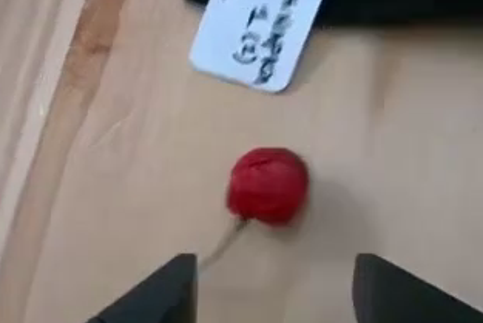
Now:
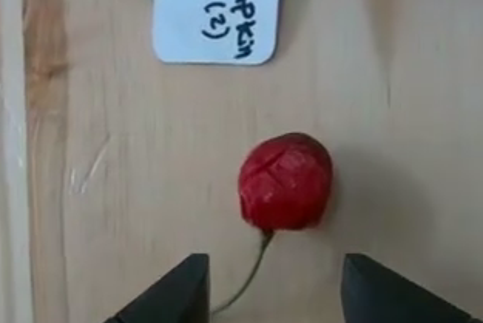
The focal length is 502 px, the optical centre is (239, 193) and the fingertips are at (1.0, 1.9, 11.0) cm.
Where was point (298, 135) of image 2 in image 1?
[289, 150]
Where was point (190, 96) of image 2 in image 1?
[208, 100]
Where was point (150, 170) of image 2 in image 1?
[156, 148]
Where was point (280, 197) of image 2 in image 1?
[263, 191]
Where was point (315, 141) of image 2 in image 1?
[301, 158]
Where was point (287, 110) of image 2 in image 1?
[284, 131]
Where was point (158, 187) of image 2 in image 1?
[158, 163]
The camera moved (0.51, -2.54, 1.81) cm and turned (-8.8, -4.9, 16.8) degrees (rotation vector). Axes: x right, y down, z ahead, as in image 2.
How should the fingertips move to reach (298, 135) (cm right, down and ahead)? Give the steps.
Same point in image 1: (289, 150)
Lens distortion: small
Without the rotation = (289, 150) rotated by (8.8, 4.9, -16.8) degrees = (308, 51)
Disparity in y = 51 - 135 = -84 px
Pixels from centre = 51 - 193 = -142 px
Depth = (focal length * move down - pixels from centre * move ahead) / disparity = (502 * (-2.54) - (-142) * 1.81) / (-84) = (-1275.08 - (-257.02)) / (-84) = -1018.06 / (-84) = 12.1 cm
Right of the camera = (x - centre x) * depth / focal length = (298 - 239) * 12.1 / 502 = 1.4 cm
Down from the camera = (y - centre y) * depth / focal length = (135 - 193) * 12.1 / 502 = -1.4 cm
From the fingertips = (right, down, depth) - fingertips = (1.4, -1.4, 12.1) - (1.0, 1.9, 11.0) = (0.4, -3.3, 1.1) cm
Between the fingers? no
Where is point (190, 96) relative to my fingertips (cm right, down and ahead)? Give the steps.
Same point in image 1: (208, 100)
Lens distortion: small
Without the rotation = (208, 100) rotated by (8.8, 4.9, -16.8) degrees = (212, 26)
Disparity in y = 26 - 96 = -70 px
Pixels from centre = 26 - 193 = -167 px
Depth = (focal length * move down - pixels from centre * move ahead) / disparity = (502 * (-2.54) - (-167) * 1.81) / (-70) = (-1275.08 - (-302.27)) / (-70) = -972.81 / (-70) = 13.9 cm
Right of the camera = (x - centre x) * depth / focal length = (190 - 239) * 13.9 / 502 = -1.4 cm
Down from the camera = (y - centre y) * depth / focal length = (96 - 193) * 13.9 / 502 = -2.7 cm
From the fingertips = (right, down, depth) - fingertips = (-1.4, -2.7, 13.9) - (1.0, 1.9, 11.0) = (-2.4, -4.6, 2.9) cm
Between the fingers? no
